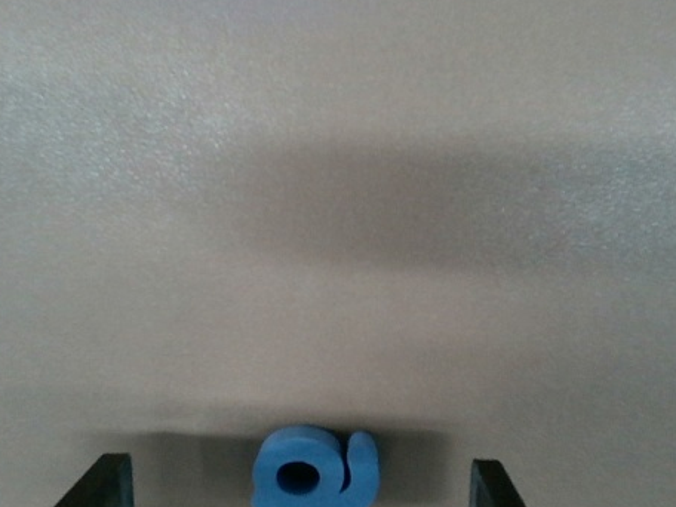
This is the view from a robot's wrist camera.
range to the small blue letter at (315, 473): 157 mm
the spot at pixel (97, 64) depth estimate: 143 mm
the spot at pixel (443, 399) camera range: 156 mm
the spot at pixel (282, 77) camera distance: 144 mm
